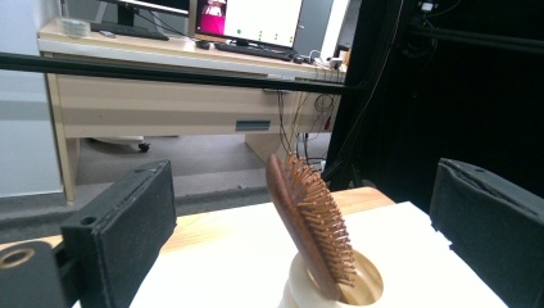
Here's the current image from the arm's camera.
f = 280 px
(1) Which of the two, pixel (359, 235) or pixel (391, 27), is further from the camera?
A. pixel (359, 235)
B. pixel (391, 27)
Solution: B
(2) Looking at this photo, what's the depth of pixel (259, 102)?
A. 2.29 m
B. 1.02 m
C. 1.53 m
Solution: C
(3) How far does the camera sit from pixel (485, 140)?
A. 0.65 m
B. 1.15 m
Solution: B
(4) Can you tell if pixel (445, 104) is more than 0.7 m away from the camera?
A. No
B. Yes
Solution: B
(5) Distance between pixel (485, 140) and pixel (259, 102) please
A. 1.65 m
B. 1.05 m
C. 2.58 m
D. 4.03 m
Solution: B
